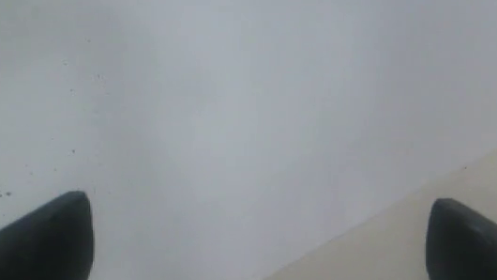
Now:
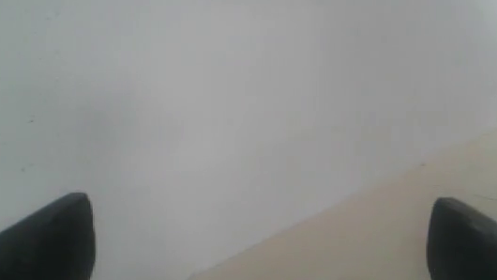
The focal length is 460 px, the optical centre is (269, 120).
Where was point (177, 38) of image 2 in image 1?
[218, 55]
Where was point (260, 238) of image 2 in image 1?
[301, 252]
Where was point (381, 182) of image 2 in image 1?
[424, 188]
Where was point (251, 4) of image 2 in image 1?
[294, 13]
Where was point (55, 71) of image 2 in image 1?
[95, 100]
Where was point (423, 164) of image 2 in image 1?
[468, 166]
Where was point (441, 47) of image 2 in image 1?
[491, 42]
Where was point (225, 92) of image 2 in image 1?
[267, 108]
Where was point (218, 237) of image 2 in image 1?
[260, 254]
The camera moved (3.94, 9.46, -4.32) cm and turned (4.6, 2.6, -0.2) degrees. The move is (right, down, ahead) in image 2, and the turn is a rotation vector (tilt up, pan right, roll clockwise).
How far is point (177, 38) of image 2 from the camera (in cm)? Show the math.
Match in image 1: (218, 55)
Lens distortion: small
Corrected for the turn = (218, 55) rotated by (-4.6, -2.6, 0.2) degrees = (197, 92)
Disparity in y = 92 - 38 = 54 px
Pixels from centre = 92 - 120 = -28 px
Depth = (focal length * move down - pixels from centre * move ahead) / disparity = (460 * 9.46 - (-28) * (-4.32)) / 54 = (4351.6 - 120.96) / 54 = 4230.64 / 54 = 78.3 cm
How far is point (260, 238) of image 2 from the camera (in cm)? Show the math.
Match in image 1: (301, 252)
Lens distortion: small
Corrected for the turn = (301, 252) rotated by (-4.6, -2.6, 0.2) degrees = (280, 293)
Disparity in y = 293 - 238 = 55 px
Pixels from centre = 293 - 120 = 173 px
Depth = (focal length * move down - pixels from centre * move ahead) / disparity = (460 * 9.46 - 173 * (-4.32)) / 55 = (4351.6 - (-747.36)) / 55 = 5098.96 / 55 = 92.7 cm
